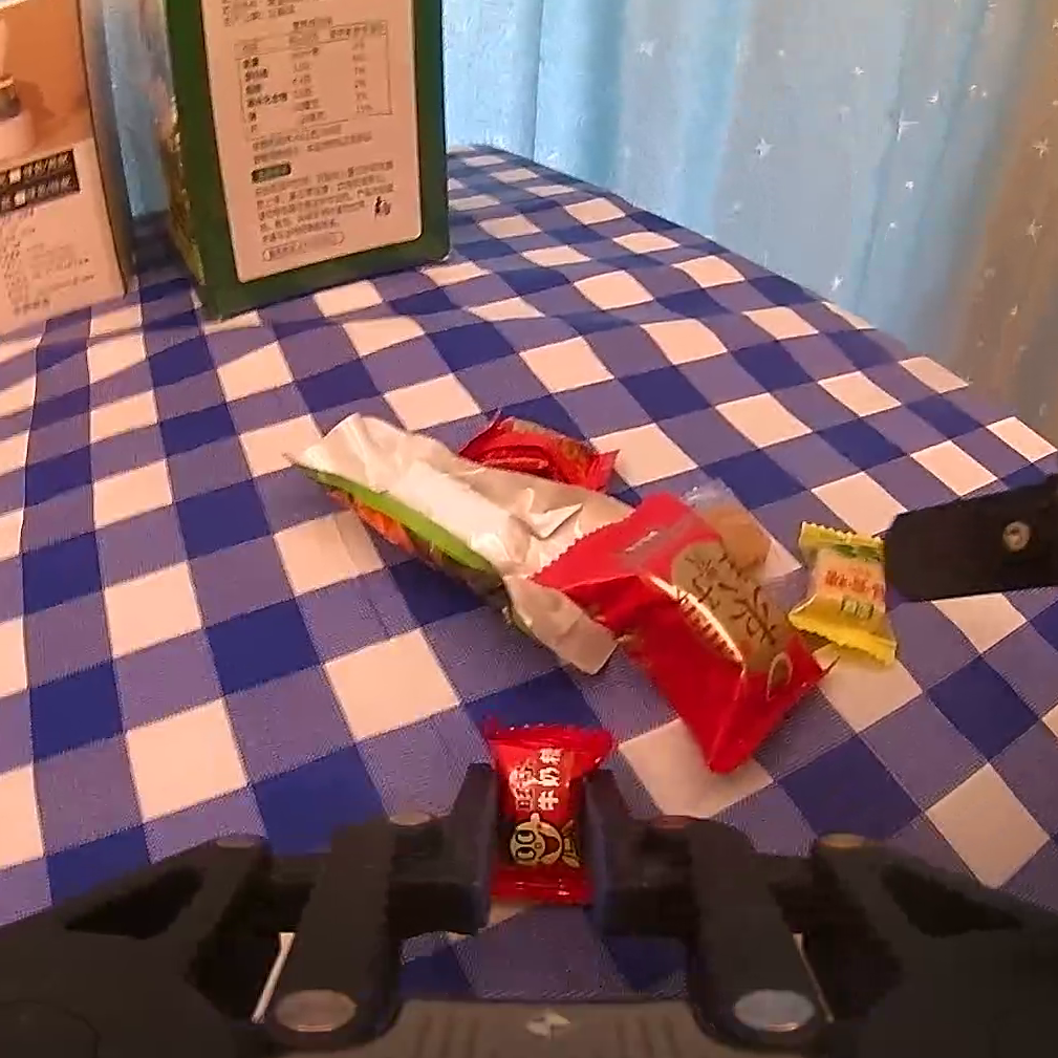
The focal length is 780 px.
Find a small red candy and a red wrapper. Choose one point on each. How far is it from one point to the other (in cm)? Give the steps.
Small red candy: pixel (516, 446), depth ≈ 23.4 cm
Red wrapper: pixel (656, 579), depth ≈ 17.5 cm
Difference in the image plane ≈ 5.4 cm
Depth difference = 23.4 - 17.5 = 5.9 cm
Distance = sqrt(difference in the image plane^2 + depth difference^2) = sqrt(5.4^2 + 5.9^2) = 8.0 cm
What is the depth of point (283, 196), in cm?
30.4
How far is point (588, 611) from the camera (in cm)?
18.1
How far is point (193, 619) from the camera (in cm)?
20.2
